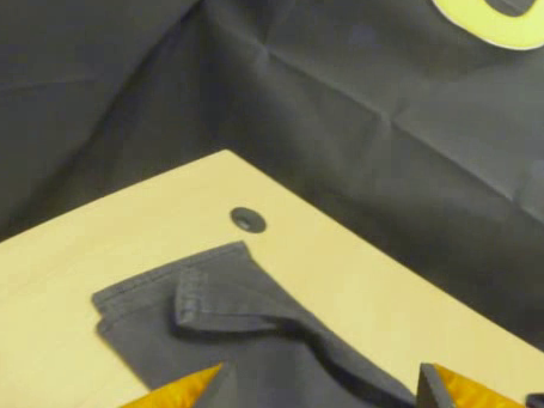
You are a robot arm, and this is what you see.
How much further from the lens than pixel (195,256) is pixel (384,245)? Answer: 17.7 inches more distance.
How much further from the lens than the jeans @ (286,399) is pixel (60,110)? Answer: 24.7 inches more distance.
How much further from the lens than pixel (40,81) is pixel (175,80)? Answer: 15.8 inches more distance.
